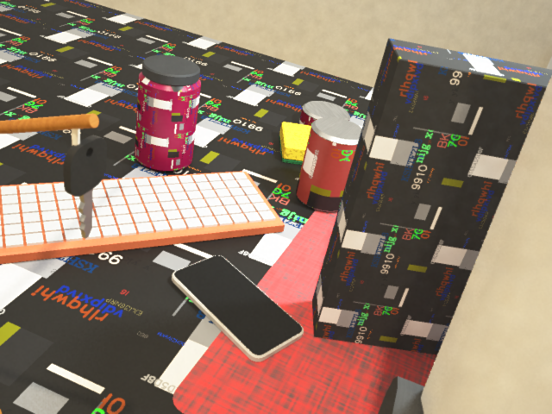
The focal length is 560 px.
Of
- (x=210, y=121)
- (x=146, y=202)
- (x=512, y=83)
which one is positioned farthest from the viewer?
(x=210, y=121)

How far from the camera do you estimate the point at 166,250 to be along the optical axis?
62.7cm

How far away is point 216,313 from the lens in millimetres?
547

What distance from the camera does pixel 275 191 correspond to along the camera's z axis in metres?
0.780

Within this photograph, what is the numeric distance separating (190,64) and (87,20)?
25.42 inches

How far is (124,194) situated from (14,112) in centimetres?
28.7

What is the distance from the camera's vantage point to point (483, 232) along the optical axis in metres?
0.484

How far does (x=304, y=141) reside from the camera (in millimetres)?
866

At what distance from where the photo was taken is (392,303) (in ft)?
1.737

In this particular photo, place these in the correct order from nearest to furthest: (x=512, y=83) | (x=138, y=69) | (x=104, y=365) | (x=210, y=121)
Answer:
(x=512, y=83) < (x=104, y=365) < (x=210, y=121) < (x=138, y=69)

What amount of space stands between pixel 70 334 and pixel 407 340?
1.050ft

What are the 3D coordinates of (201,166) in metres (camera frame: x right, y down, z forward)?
(-0.106, -0.057, 0.798)

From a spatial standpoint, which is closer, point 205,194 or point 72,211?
point 72,211

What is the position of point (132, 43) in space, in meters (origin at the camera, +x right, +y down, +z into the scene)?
(-0.302, -0.344, 1.178)

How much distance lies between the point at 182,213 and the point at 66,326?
20.0cm

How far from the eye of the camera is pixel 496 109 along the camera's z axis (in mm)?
423

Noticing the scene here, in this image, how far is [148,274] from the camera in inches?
23.18

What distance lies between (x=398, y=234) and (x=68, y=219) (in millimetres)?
359

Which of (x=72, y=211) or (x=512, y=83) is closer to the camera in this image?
(x=512, y=83)

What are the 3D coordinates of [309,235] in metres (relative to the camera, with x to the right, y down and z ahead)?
(0.042, 0.035, 0.704)

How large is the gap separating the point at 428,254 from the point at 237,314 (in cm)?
19.2

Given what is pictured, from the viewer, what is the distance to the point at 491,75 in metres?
0.411

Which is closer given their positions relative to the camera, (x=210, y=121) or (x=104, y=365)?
(x=104, y=365)
